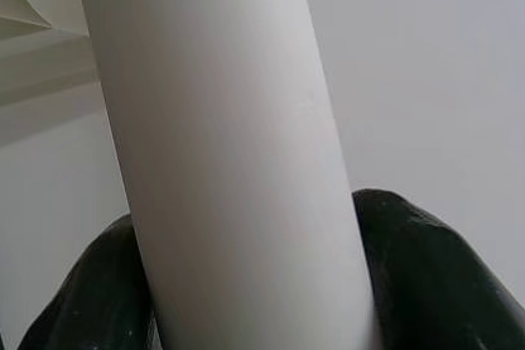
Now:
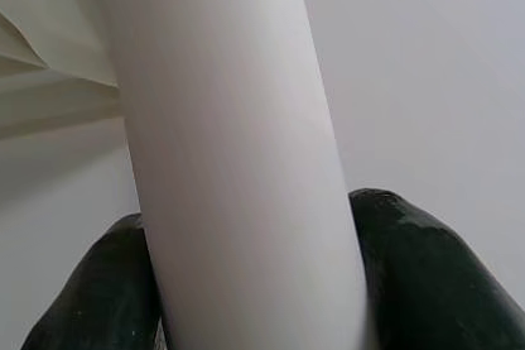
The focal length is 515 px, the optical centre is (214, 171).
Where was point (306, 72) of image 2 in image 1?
moved
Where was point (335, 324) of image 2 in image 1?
moved
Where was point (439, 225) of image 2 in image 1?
on the gripper
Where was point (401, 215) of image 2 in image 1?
on the gripper
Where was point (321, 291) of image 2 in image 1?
moved
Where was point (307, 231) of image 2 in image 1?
moved
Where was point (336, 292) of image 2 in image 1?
moved
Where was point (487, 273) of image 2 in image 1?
on the gripper
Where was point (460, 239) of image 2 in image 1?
on the gripper
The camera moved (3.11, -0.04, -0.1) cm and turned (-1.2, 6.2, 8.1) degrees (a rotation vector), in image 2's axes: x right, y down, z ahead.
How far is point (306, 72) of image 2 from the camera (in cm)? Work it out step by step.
Match in image 1: it moved, so can't triangulate
Depth ≈ 7.3 cm
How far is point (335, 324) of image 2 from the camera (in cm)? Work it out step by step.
Match in image 1: it moved, so can't triangulate
Depth ≈ 6.5 cm
